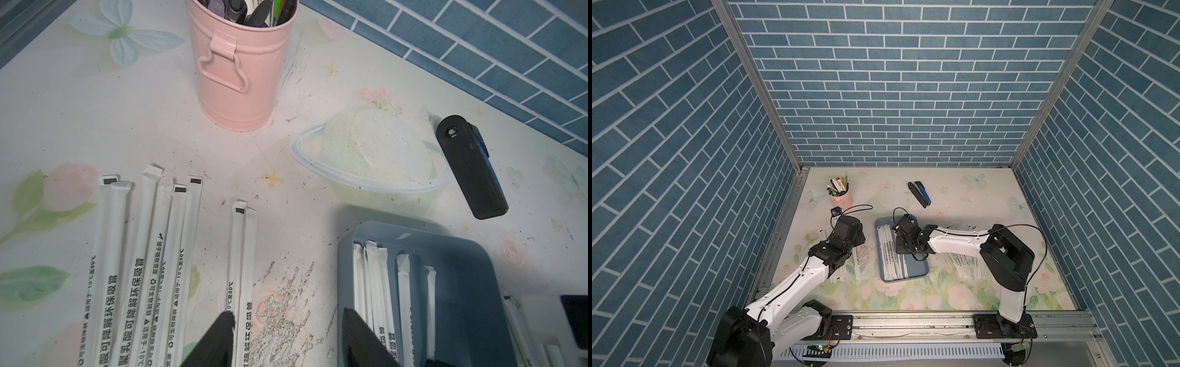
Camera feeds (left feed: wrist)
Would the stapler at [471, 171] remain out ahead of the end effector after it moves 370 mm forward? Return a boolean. false
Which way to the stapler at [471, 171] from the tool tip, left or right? right
